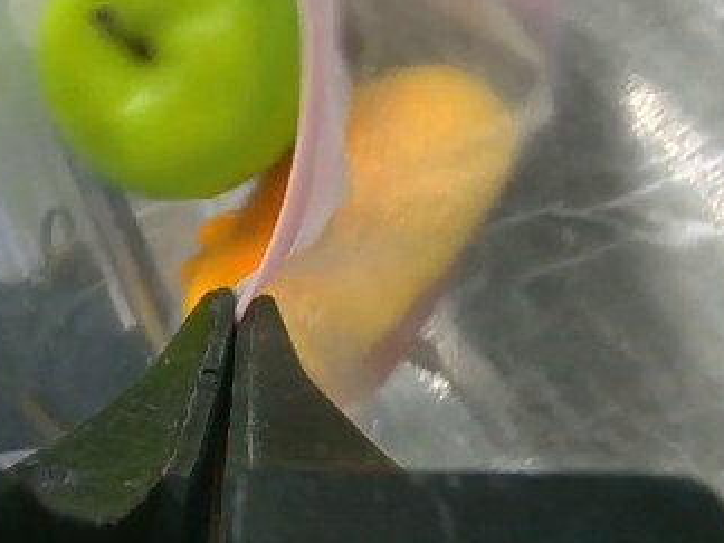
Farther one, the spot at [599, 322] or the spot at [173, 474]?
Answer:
the spot at [599, 322]
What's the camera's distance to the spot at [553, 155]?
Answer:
0.455 metres
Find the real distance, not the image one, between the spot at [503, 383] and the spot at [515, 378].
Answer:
0.006 metres
